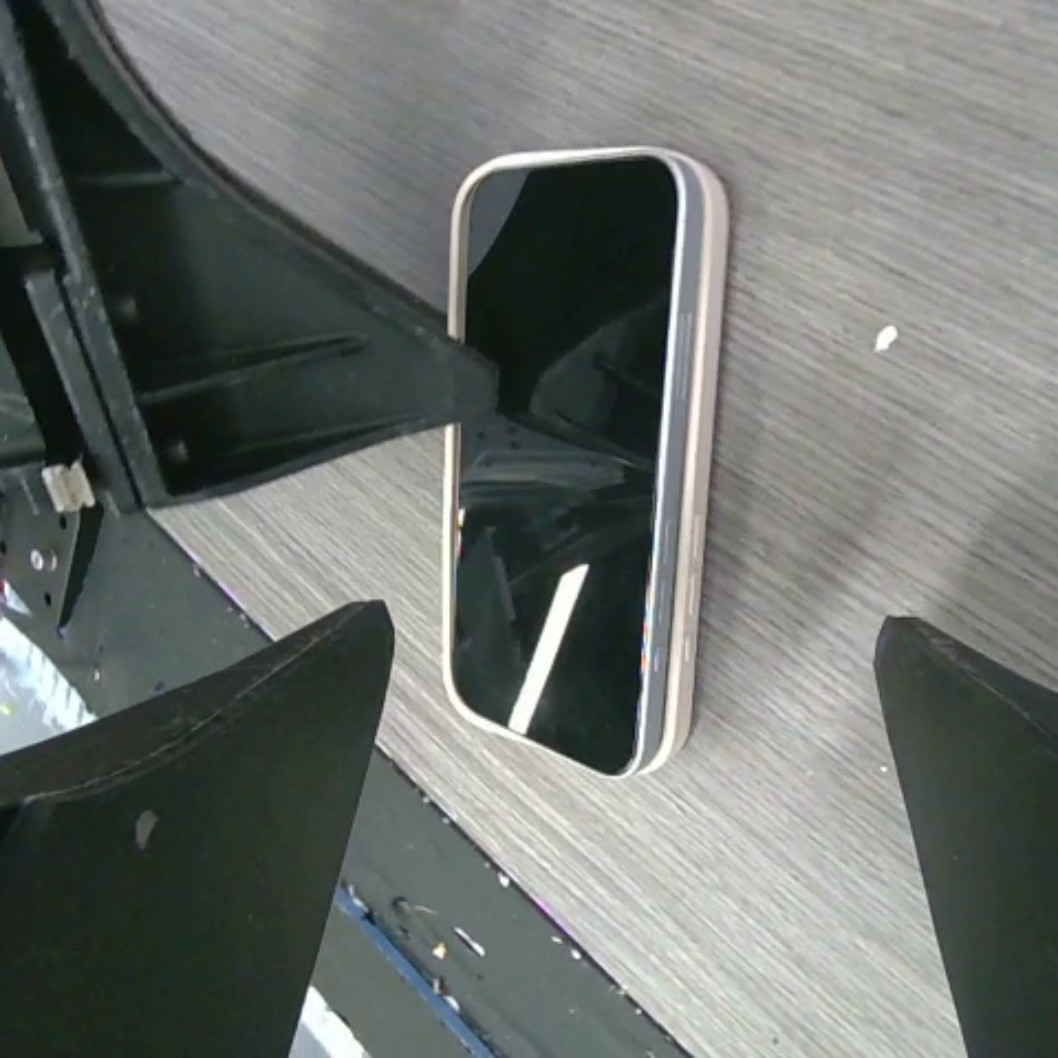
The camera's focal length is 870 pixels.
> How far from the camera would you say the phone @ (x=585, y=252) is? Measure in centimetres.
19.8 cm.
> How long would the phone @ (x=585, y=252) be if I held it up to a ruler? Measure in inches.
5.7 in.
